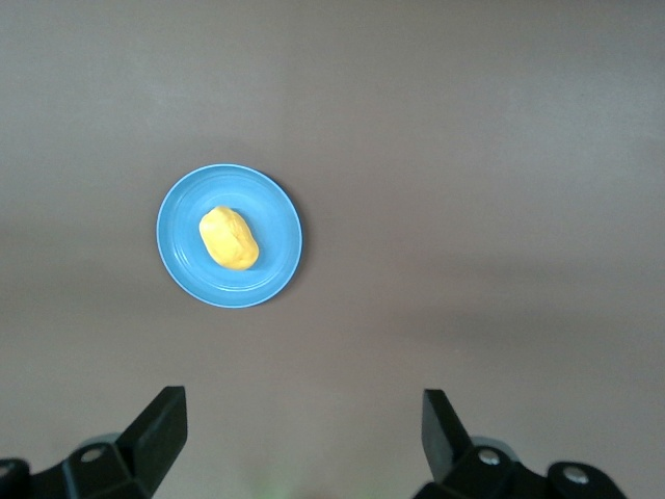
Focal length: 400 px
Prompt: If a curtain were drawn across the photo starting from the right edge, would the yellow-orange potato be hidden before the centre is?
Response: no

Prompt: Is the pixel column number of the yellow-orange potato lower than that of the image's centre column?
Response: yes

